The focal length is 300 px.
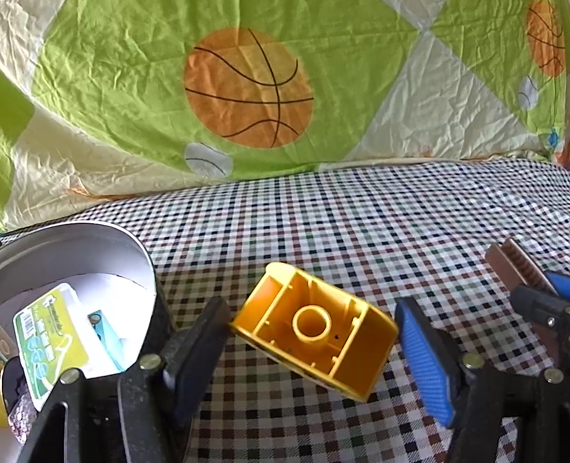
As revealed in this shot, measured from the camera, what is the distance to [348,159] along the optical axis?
1.355ft

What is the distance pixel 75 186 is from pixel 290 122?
0.33m

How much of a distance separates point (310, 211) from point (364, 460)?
0.26 meters

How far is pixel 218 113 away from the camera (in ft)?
1.11

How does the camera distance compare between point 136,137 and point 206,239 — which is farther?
point 136,137

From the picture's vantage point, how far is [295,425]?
140 millimetres

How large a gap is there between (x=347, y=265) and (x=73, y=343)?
0.706 ft

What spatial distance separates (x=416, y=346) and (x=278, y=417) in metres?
0.10

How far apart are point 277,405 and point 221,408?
0.03m

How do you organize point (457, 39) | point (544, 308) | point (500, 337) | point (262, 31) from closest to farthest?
point (544, 308)
point (500, 337)
point (262, 31)
point (457, 39)

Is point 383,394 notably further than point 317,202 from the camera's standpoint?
No

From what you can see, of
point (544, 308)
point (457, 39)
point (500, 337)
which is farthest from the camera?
point (457, 39)

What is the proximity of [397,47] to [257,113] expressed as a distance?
20.6cm

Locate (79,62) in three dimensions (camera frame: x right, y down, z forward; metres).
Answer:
(-0.260, -0.203, 0.258)

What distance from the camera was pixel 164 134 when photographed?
0.35 meters

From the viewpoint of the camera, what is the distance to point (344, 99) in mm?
352

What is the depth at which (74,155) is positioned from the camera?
34.0 centimetres

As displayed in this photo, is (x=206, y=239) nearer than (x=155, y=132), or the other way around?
(x=206, y=239)

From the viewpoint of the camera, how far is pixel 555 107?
0.36m

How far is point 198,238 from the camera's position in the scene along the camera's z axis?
307mm

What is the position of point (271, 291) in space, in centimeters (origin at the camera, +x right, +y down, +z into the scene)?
(-0.5, 2.3, 11.3)

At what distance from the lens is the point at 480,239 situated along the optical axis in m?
0.26

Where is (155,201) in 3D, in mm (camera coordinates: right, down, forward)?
(-181, -41, 387)
